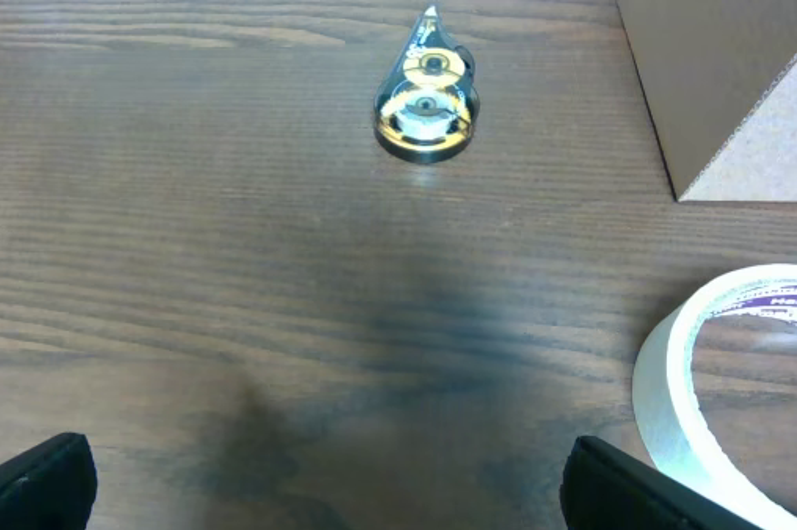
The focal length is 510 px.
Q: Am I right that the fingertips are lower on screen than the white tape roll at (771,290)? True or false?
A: True
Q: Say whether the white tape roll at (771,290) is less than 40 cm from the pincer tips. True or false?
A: True
